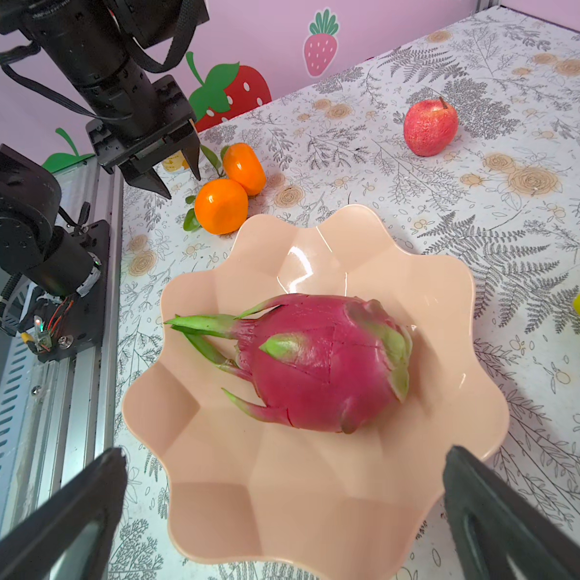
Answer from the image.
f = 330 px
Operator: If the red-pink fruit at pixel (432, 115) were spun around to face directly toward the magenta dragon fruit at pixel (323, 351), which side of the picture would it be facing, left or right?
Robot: Left.
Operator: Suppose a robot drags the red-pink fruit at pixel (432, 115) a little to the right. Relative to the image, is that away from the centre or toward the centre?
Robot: Away from the centre.
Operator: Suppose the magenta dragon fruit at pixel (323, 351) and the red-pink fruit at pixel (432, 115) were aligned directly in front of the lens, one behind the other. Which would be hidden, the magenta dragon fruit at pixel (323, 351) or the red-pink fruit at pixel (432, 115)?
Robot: The red-pink fruit.
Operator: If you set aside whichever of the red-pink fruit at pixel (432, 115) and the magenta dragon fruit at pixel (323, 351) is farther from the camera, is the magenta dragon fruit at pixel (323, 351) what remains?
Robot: Yes.
